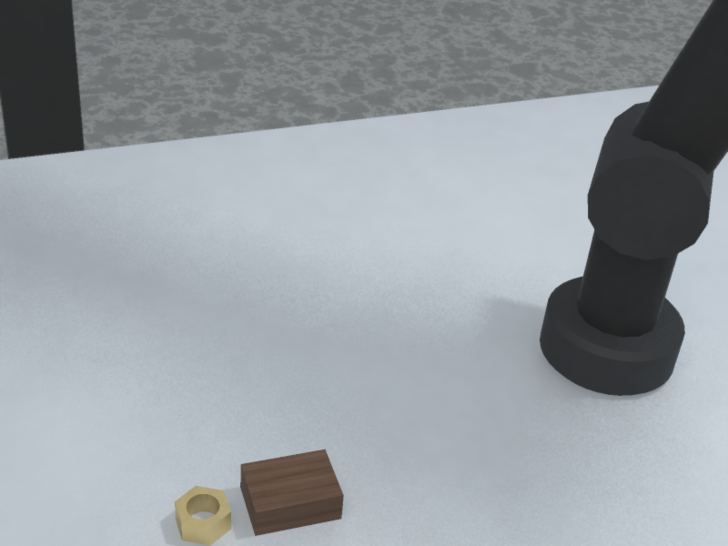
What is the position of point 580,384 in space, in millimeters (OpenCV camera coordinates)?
(132, 68, 667)

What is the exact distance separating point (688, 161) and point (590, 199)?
56 millimetres

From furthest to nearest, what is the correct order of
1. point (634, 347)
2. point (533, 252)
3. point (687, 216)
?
point (533, 252) > point (634, 347) > point (687, 216)

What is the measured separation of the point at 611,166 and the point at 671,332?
13.4cm

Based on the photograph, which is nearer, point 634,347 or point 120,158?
point 634,347

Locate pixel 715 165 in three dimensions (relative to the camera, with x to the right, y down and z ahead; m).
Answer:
(0.192, -0.059, 0.595)

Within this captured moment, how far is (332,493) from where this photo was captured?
0.563 metres

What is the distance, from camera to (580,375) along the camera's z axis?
2.178 feet

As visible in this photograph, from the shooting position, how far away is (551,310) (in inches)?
26.72

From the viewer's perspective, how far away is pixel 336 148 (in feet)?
2.907

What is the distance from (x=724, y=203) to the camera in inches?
34.01

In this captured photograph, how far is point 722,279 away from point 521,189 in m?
0.169

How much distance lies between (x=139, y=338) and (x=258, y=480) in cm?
15.4

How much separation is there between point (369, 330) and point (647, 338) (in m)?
0.173

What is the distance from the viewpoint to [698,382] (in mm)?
685

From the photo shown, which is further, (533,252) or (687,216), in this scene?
(533,252)

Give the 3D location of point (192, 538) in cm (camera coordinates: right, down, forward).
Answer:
(-8.7, 13.4, 55.1)

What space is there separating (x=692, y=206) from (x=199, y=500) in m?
0.304

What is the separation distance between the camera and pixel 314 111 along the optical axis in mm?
2923

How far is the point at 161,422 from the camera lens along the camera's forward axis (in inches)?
24.40

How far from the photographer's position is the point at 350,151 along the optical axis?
2.901 feet

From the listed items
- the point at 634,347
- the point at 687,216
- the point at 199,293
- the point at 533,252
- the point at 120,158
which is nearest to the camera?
the point at 687,216
